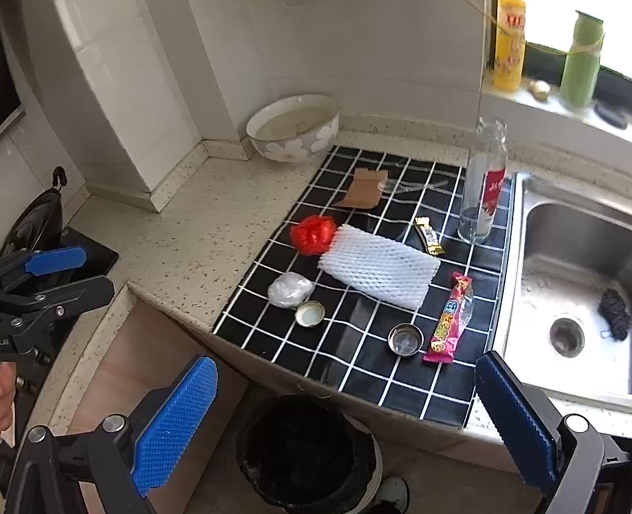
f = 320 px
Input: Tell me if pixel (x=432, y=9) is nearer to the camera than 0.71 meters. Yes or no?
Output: yes
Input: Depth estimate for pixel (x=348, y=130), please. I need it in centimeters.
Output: 71.0
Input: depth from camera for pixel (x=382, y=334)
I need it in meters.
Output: 0.399
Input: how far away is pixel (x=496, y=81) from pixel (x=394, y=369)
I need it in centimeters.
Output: 57.0
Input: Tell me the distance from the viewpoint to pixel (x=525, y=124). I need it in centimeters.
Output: 49.3
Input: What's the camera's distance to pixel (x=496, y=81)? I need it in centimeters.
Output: 49.7
